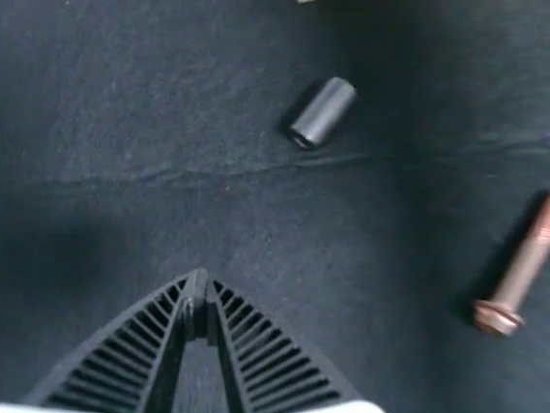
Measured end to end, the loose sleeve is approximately 4 cm.
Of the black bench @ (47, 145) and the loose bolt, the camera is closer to the loose bolt.
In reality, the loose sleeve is 2 cm wide.
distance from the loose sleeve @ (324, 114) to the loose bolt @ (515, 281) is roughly 12 cm
